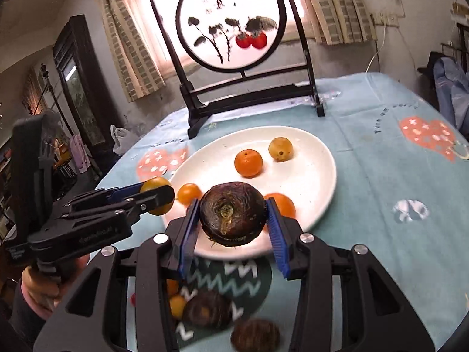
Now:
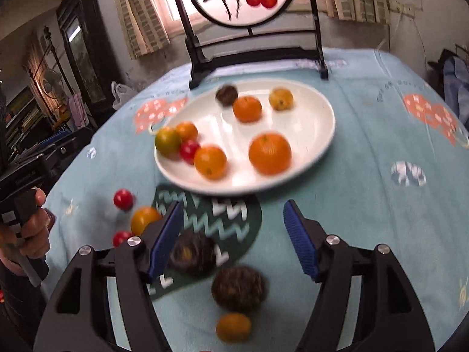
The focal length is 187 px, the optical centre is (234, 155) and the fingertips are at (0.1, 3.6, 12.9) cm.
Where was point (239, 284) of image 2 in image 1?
[255, 334]
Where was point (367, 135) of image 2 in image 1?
[367, 175]
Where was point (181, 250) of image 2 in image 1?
[199, 309]
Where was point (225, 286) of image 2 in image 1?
[243, 337]
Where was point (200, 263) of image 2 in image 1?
[218, 320]
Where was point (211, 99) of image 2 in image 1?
[210, 152]
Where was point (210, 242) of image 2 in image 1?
[226, 300]
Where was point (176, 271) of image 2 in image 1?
[196, 326]
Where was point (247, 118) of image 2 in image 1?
[249, 174]
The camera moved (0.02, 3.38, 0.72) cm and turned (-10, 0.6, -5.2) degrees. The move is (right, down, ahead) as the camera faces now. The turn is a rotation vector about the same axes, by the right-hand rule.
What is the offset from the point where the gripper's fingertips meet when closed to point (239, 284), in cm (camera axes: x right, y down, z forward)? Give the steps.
In image 1: (255, 334)
Lens distortion: too large to triangulate
Depth by eye ≈ 11.7 cm
Right of the camera ≈ 0.3 cm
Down from the camera ≈ 9.7 cm
From the fingertips = (right, down, depth) - fingertips = (0.3, 9.7, 11.7) - (0.1, 3.6, 12.9) = (0.2, 6.1, -1.2) cm
Would closing now pinch that exact spot? no
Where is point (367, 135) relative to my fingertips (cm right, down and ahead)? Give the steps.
In image 1: (367, 175)
Lens distortion: too large to triangulate
Depth by eye ≈ 20.3 cm
Right of the camera ≈ 17.7 cm
Down from the camera ≈ -2.7 cm
From the fingertips = (right, down, depth) - fingertips = (17.7, -2.7, 20.3) - (0.1, 3.6, 12.9) = (17.6, -6.3, 7.4) cm
Would closing now pinch that exact spot? no
